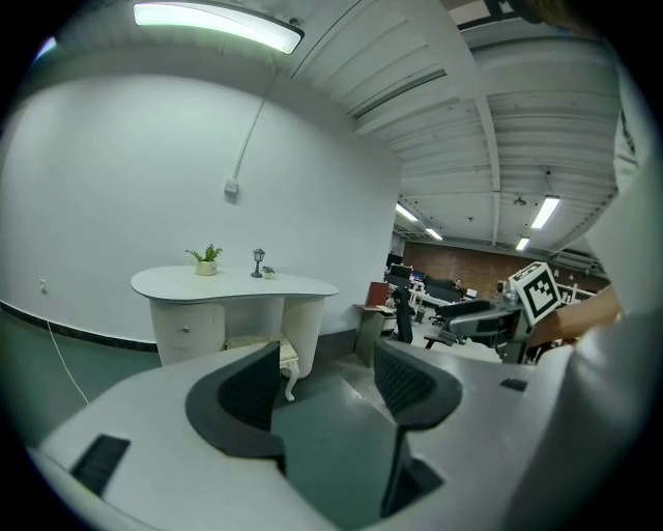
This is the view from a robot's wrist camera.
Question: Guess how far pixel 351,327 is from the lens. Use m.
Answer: About 2.090 m

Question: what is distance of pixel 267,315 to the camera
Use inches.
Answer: About 52.8 in

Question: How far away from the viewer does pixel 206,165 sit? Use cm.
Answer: About 83.6 cm

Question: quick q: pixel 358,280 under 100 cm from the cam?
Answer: No

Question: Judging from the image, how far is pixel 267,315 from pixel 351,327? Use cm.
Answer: About 121.0 cm

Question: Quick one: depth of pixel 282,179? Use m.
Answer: About 1.202 m

